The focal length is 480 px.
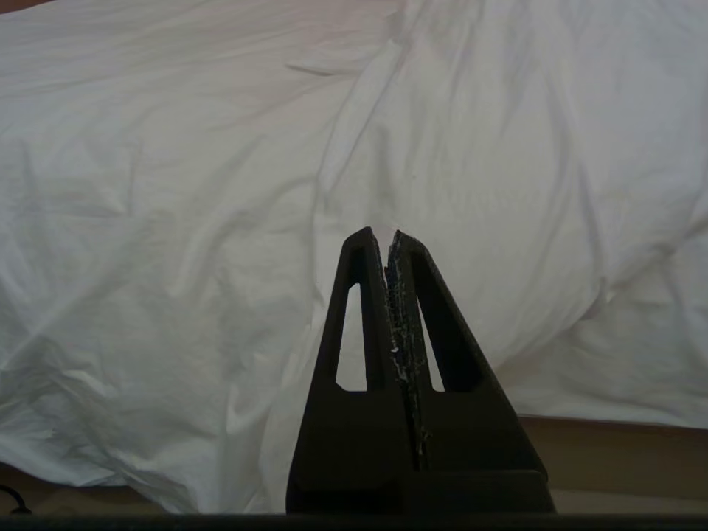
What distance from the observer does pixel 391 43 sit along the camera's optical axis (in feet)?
1.99

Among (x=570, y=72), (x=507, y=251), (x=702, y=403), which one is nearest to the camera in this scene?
(x=507, y=251)

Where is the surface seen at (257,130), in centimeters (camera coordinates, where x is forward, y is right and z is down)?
(47.2, -9.7, -13.5)

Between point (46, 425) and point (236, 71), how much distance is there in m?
0.46

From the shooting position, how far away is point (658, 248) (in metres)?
0.38

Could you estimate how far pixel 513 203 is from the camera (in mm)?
377

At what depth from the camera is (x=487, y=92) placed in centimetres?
42.0

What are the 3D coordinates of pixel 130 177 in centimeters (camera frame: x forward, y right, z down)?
(44.5, -21.1, -8.3)

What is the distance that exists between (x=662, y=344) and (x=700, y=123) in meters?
0.21

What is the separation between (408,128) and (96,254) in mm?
308

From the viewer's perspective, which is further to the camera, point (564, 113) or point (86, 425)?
point (86, 425)

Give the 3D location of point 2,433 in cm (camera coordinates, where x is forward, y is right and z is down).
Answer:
(51.7, -38.9, 18.6)

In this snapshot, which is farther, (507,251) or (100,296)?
(100,296)

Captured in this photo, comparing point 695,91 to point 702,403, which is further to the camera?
point 702,403

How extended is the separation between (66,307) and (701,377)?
625 mm

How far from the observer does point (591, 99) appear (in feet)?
1.31

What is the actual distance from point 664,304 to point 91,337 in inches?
21.19

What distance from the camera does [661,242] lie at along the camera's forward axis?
38.3cm

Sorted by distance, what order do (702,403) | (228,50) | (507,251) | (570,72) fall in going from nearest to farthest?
(507,251) < (570,72) < (702,403) < (228,50)

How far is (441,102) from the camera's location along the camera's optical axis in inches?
16.74

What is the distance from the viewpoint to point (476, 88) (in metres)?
0.42

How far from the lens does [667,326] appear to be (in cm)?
44.9

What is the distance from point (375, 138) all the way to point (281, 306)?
6.79 inches
